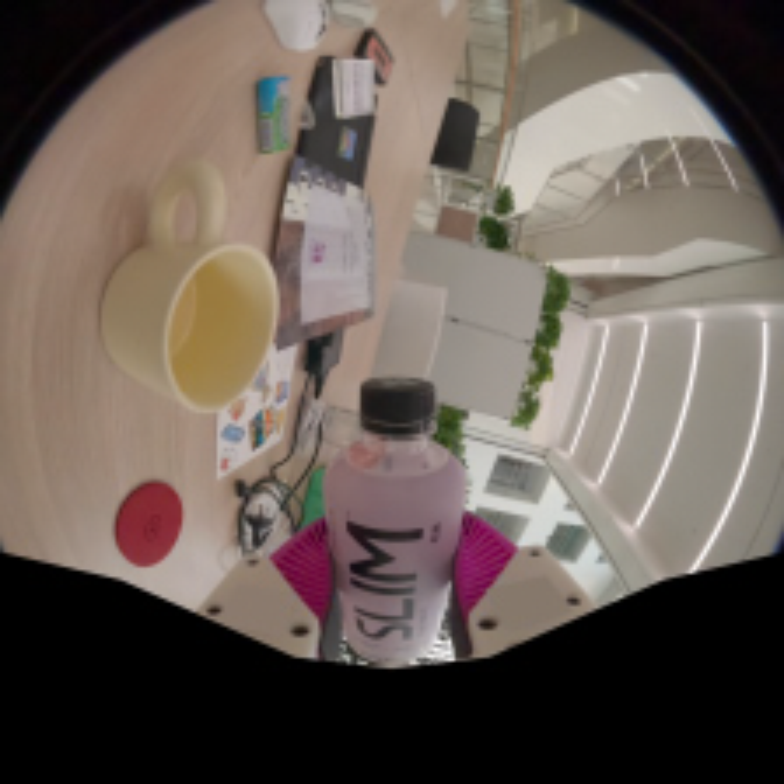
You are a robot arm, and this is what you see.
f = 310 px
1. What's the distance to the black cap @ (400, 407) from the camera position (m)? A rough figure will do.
Somewhere near 0.09 metres.
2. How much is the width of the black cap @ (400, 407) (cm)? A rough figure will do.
Roughly 2 centimetres.
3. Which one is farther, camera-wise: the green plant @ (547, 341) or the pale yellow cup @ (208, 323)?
The green plant, it's more distant.
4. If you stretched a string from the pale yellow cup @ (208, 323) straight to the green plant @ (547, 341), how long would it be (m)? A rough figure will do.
3.06 metres or so.
